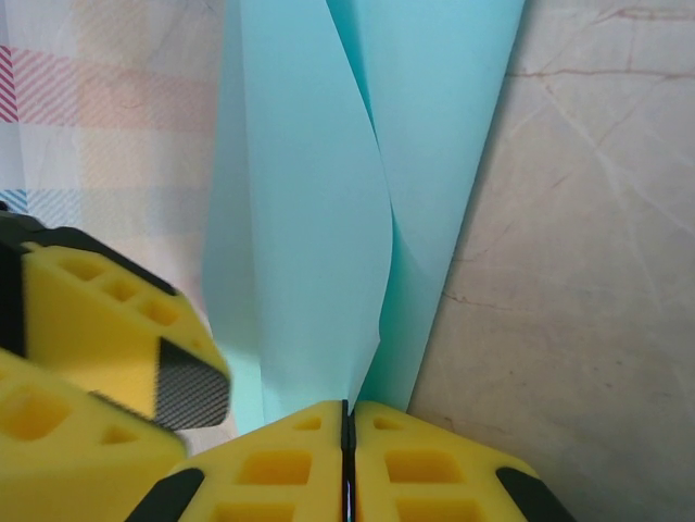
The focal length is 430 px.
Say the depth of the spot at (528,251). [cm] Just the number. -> 6.4
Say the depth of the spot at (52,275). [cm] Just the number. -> 10.5
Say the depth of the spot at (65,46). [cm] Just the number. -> 26.9
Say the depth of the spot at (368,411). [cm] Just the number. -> 8.2
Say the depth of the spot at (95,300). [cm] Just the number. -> 10.6
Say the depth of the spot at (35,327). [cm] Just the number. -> 11.0
